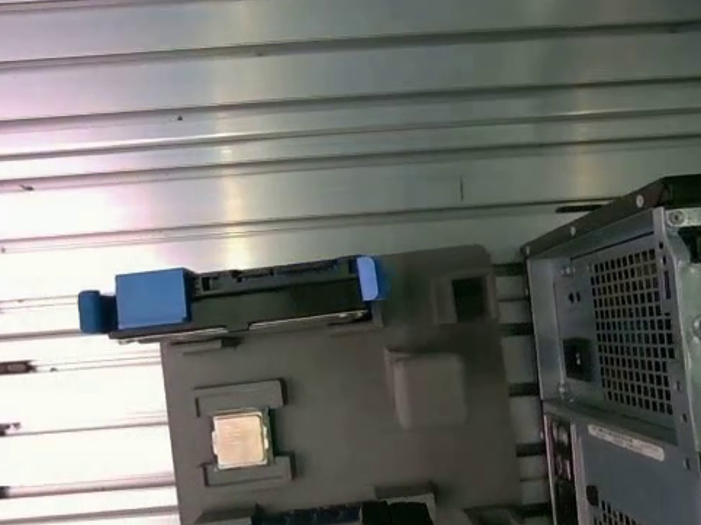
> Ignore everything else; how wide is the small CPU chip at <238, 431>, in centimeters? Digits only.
3.5
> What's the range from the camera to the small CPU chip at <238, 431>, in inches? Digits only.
13.9
